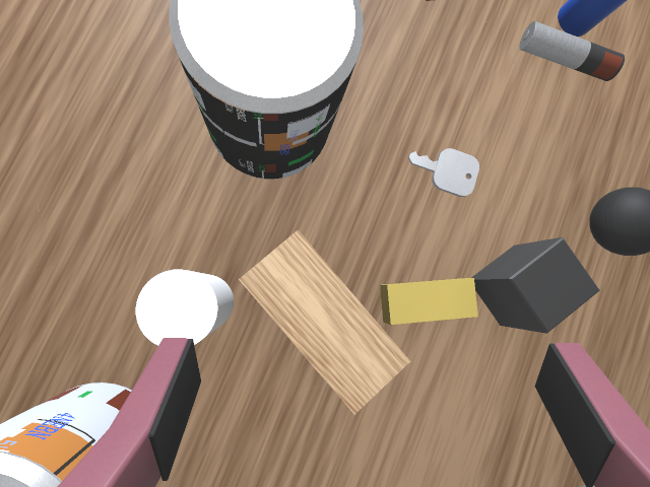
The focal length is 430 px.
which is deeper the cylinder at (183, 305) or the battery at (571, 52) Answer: The battery is the more distant one.
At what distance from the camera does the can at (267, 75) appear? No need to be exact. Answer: Its depth is about 16 centimetres.
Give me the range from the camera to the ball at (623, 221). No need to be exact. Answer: Depth: 26 centimetres.
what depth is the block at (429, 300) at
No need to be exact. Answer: 25 centimetres.
